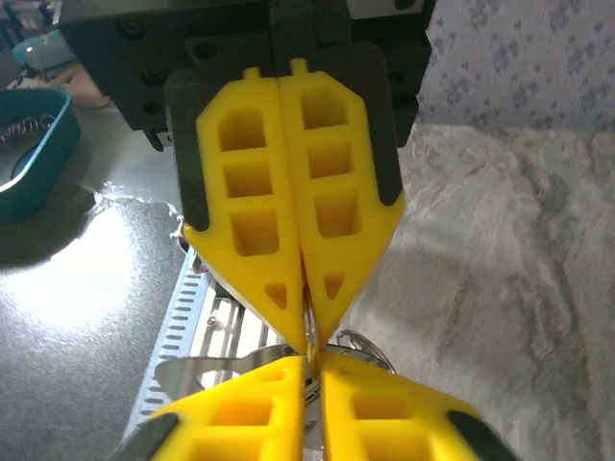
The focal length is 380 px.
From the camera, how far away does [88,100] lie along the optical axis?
668 mm

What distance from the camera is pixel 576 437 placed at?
33.7cm

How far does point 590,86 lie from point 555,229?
0.313 meters

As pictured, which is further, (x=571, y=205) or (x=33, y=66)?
(x=33, y=66)

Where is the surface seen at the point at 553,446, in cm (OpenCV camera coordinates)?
(22.0, 19.3, 33.3)

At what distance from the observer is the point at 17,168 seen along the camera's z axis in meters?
0.568

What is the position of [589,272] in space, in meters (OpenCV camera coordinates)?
(0.339, 0.050, 0.448)

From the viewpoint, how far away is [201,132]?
0.278 ft

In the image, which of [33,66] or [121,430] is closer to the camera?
[121,430]

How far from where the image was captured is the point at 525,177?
1.815ft

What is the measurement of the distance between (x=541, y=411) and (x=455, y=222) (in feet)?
0.775

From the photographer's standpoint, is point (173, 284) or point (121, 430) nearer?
point (121, 430)

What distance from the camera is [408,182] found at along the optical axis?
21.57 inches

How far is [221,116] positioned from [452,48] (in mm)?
625

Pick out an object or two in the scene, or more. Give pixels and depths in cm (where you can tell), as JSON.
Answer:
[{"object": "teal tray", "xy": [43, 144], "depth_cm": 50.3}, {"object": "flat silver key", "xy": [216, 365]}, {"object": "keyring", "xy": [309, 336]}]

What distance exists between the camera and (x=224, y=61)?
0.300 ft

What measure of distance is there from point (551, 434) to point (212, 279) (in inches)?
14.70

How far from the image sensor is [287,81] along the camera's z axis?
0.086 meters
